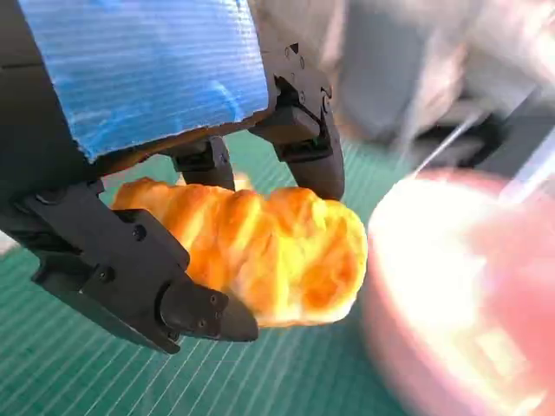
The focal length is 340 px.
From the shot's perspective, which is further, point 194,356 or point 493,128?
point 493,128

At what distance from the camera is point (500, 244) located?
27.0cm

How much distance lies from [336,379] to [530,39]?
101.9 centimetres

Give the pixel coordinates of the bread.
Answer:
[260, 251]

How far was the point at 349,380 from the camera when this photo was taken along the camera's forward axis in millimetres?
222

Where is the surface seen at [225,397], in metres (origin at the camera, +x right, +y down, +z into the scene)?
(-0.030, 0.108, 0.195)

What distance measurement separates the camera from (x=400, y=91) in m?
0.926

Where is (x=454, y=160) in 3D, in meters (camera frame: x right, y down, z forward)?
(0.572, -0.159, 1.084)

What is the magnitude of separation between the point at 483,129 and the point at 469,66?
0.676 ft

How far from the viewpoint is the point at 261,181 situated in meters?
0.365

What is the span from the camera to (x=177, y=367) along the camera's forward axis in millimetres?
201

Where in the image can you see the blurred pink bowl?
(460, 295)

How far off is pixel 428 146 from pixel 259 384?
3.182ft

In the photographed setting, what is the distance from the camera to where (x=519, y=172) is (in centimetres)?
113.2

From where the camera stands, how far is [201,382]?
19.9cm

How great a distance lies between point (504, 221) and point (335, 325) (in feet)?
0.505

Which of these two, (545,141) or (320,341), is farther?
(545,141)

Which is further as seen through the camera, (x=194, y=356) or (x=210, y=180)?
(x=194, y=356)

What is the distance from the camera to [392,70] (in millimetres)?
923
